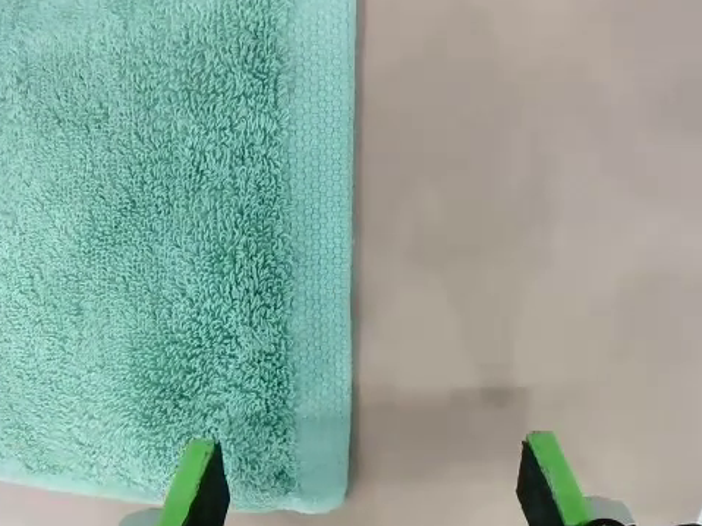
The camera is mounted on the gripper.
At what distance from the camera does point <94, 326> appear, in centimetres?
Around 15.0 cm

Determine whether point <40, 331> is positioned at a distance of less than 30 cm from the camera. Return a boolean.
True

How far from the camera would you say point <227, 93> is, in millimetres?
Around 135 mm

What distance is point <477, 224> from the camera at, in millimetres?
Around 141 mm

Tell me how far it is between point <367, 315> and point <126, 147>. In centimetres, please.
Around 8.3 cm

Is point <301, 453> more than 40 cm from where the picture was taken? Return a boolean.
False

